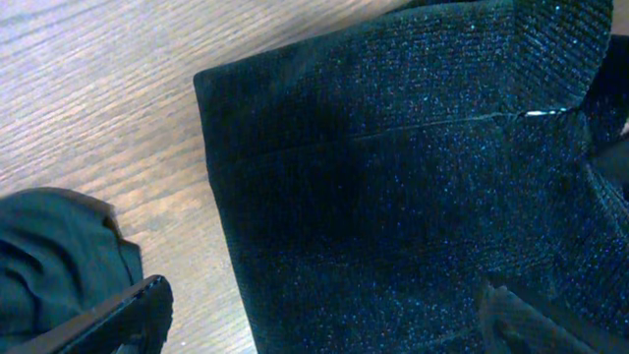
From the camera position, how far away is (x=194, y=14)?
10.48 inches

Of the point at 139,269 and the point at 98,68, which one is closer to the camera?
the point at 139,269

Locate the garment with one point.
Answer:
(393,177)

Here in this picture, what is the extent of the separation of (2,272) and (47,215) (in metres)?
0.043

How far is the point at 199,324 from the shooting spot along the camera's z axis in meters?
0.231

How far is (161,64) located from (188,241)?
146 millimetres

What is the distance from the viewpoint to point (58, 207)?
0.778 feet

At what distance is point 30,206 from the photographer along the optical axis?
0.235m

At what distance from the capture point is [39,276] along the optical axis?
0.730ft

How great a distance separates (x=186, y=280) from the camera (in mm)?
236

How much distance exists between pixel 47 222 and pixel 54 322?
2.80 inches

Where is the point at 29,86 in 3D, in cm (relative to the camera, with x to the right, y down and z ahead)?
(-23.9, -7.6, 26.3)

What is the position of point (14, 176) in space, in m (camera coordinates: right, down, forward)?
(-0.242, -0.001, 0.253)

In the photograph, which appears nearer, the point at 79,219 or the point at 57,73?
the point at 79,219

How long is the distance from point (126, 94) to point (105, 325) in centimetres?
23.9

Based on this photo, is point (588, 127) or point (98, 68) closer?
point (588, 127)

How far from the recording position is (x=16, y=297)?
8.52 inches

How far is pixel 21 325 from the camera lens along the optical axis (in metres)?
0.214
